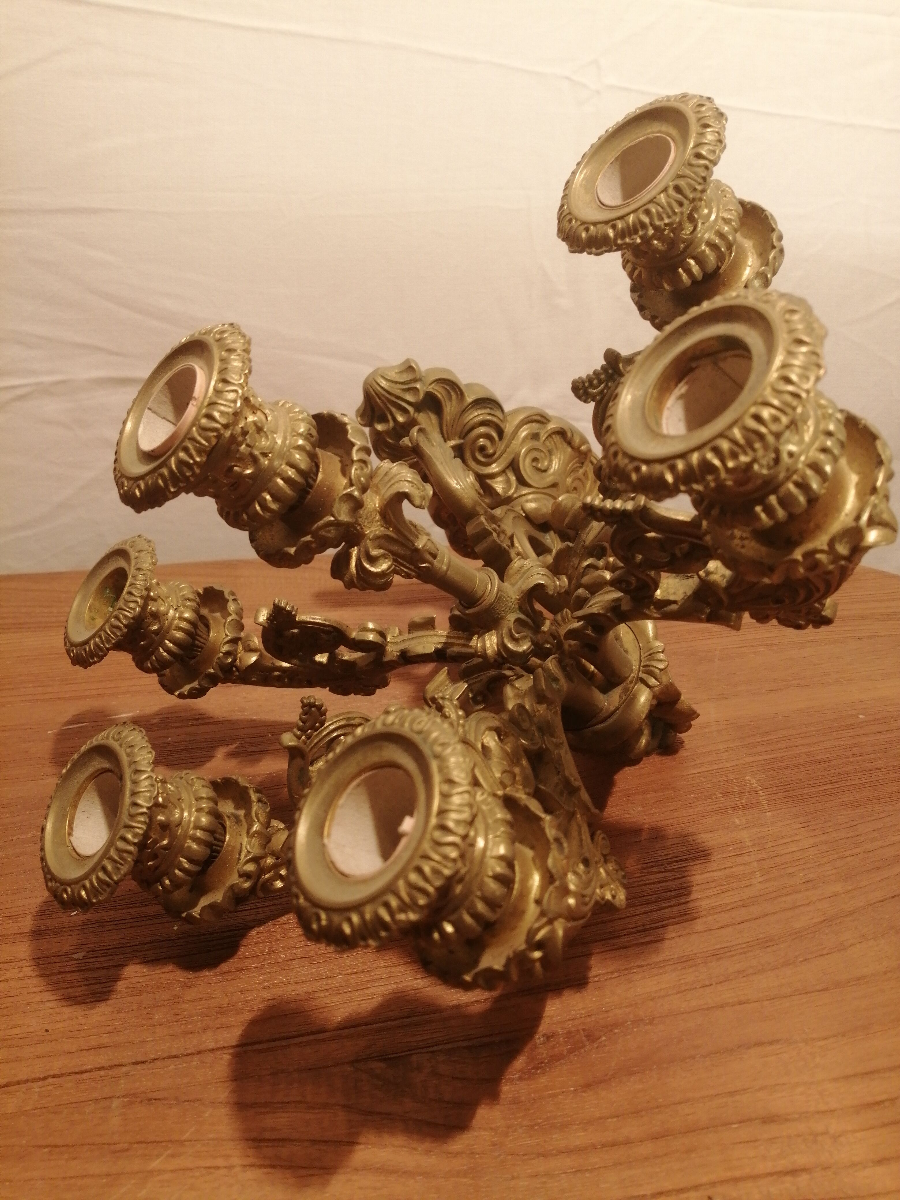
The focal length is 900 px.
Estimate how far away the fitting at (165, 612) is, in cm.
34.5
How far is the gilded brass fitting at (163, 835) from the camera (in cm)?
27.3
